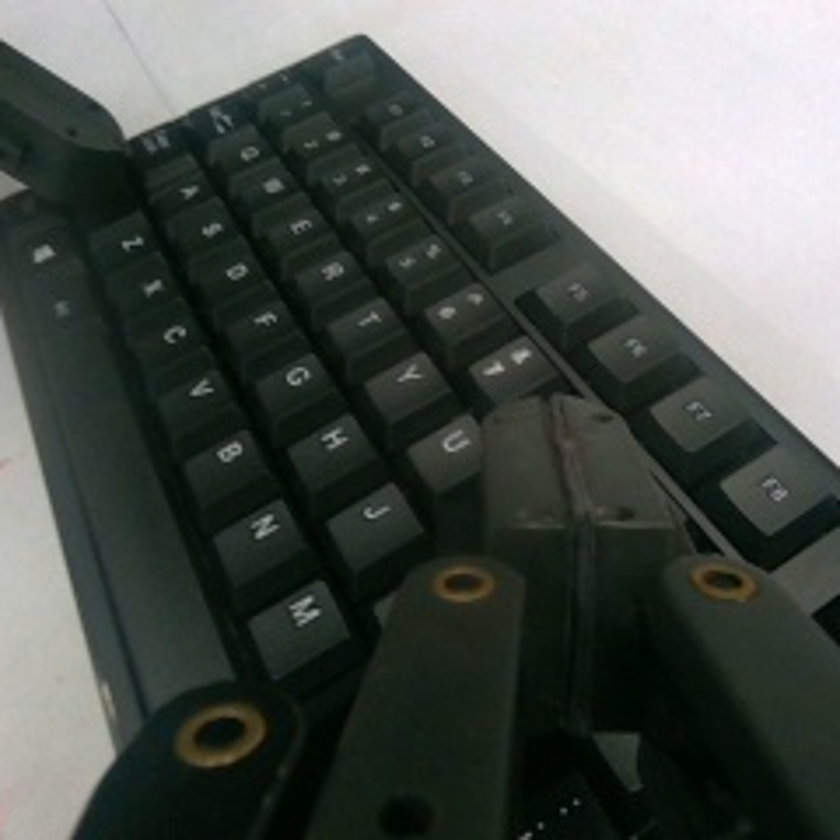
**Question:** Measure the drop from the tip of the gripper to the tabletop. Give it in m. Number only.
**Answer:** 0.042

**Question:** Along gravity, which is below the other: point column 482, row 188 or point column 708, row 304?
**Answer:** point column 708, row 304

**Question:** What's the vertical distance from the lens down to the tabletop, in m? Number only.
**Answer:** 0.139

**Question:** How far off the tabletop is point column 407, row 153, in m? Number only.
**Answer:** 0.020

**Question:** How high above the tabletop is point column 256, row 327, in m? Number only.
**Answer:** 0.020

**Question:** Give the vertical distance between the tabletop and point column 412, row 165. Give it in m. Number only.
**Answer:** 0.019

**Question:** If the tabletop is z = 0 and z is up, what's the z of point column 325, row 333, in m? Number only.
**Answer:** 0.019

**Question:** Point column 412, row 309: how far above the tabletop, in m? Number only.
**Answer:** 0.017

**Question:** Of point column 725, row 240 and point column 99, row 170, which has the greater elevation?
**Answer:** point column 99, row 170

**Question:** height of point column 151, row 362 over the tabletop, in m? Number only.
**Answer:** 0.019

